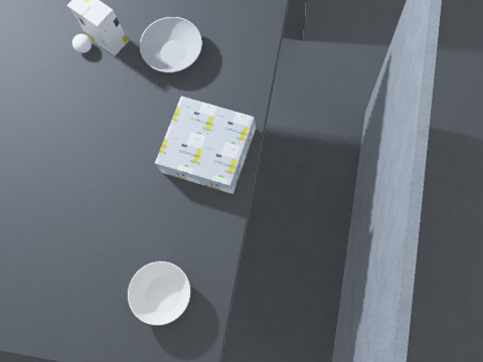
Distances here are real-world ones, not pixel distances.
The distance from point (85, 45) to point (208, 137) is 37 cm.
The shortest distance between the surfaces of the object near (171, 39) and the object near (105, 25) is 4 cm.
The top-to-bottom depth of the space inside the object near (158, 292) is 4 cm.
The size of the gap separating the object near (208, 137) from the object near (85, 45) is 26 cm.
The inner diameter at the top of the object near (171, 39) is 13 cm.
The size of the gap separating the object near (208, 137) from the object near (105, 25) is 21 cm.
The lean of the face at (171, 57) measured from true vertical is 89°.
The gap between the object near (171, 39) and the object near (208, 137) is 7 cm.
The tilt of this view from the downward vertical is 17°.
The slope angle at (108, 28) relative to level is 90°.
